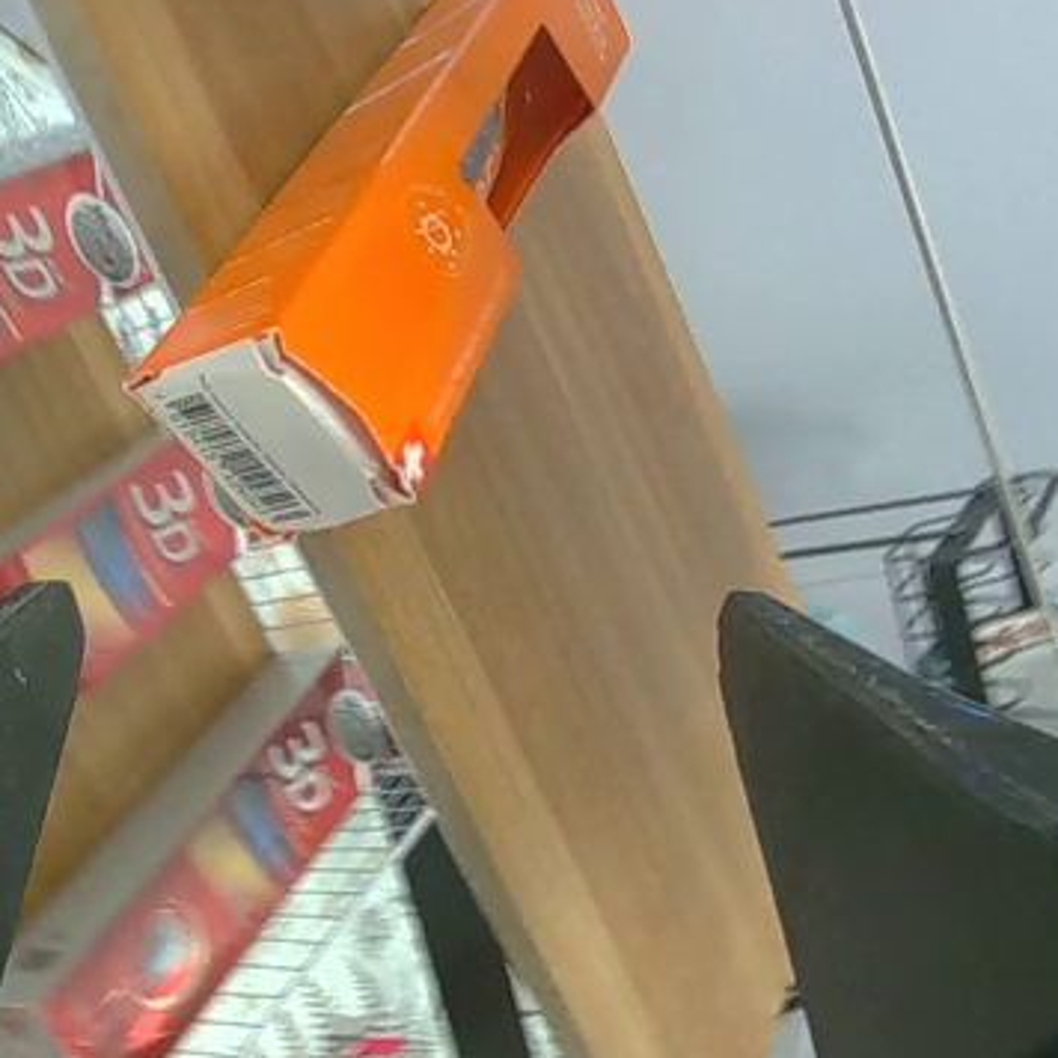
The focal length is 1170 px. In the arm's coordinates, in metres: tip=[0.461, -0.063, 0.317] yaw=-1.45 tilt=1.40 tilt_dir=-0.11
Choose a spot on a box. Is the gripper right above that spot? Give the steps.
Box: pixel (319, 367)
Spot straight below the gripper: (164, 665)
Gap right in the picture ≈ -0.008 m (measured parallel to the ground, though from here the point appears right of the landing spot)
Gap up in the picture ≈ 0.035 m
Picture right, in the arm's axes = (cos(yaw), sin(yaw)) = (cos(-1.45), sin(-1.45)) = (0.121, -0.993)
Picture up, in the arm's axes = (-sin(yaw), cos(yaw)) = (0.993, 0.121)
Move = gap right × picture right + gap up × picture up = -0.008 × (0.121, -0.993) + 0.035 × (0.993, 0.121) = (0.034, 0.012) m
New position = tip + move = (0.461, -0.063) + (0.034, 0.012) = (0.495, -0.051) m
Distance to move = √(0.034² + 0.012²) = 0.036 m
Lined up (within 0.02 m)? 0.036 ≥ 0.02, so no
